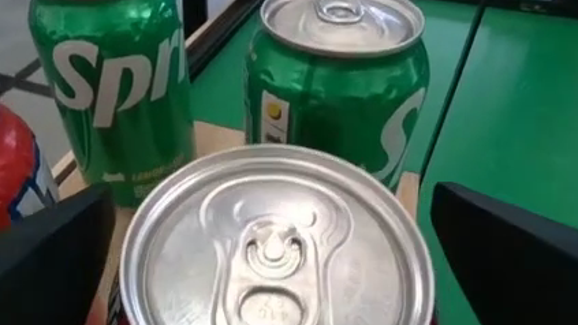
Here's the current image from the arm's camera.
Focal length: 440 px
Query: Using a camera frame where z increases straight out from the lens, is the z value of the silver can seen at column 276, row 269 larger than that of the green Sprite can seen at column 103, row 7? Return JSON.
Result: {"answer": "no"}
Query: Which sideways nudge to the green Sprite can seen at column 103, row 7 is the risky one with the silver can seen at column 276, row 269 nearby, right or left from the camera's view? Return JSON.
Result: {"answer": "right"}
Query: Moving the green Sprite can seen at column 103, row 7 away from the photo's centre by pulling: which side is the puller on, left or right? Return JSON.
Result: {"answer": "left"}
